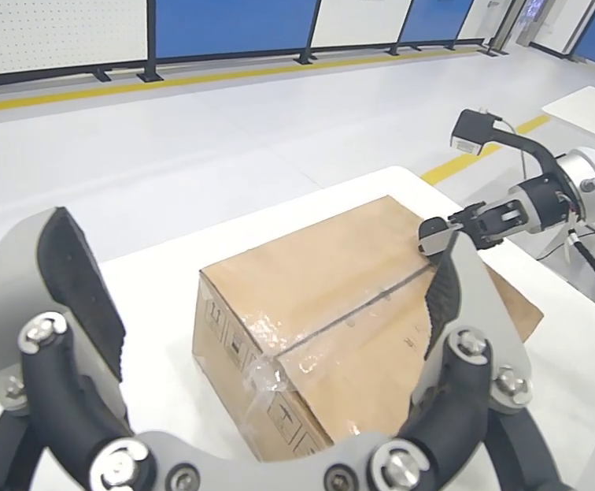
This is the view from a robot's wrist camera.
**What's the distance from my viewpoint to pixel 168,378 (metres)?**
about 0.45 meters

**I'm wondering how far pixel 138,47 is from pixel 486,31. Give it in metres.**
about 4.41 meters

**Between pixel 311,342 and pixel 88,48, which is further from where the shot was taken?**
pixel 88,48

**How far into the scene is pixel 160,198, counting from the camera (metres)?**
about 1.55 meters

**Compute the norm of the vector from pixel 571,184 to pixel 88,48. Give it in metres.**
about 2.37 meters

